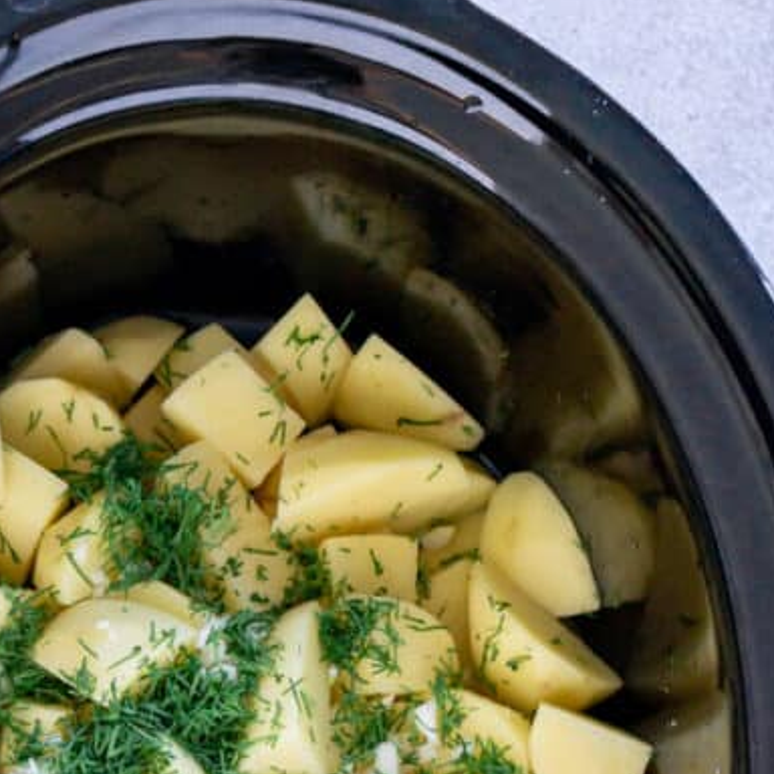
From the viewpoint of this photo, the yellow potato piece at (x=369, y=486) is 64.8cm away.
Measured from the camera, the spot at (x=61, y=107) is 60.8cm away.
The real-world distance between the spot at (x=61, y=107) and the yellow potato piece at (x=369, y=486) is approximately 10.9cm.
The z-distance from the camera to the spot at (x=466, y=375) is 67.8cm.
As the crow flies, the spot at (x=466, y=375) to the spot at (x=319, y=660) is 8.2cm.
